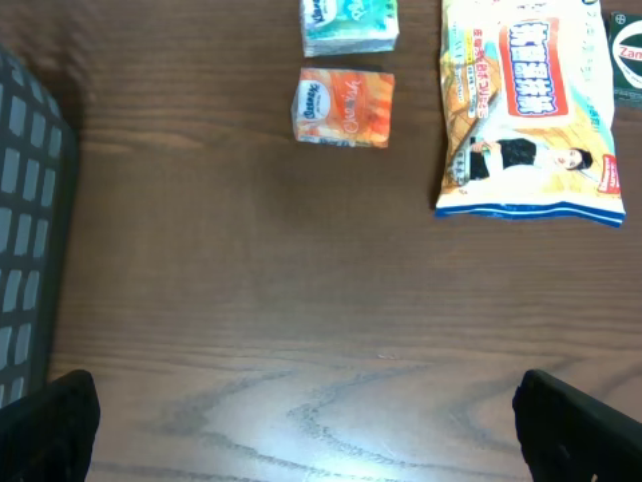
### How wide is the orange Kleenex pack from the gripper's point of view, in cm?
7.3 centimeters

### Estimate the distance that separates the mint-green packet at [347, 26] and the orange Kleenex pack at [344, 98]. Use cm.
5.7 centimeters

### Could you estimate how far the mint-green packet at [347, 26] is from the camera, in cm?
33.0 centimeters

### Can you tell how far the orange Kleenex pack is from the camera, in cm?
32.6 centimeters

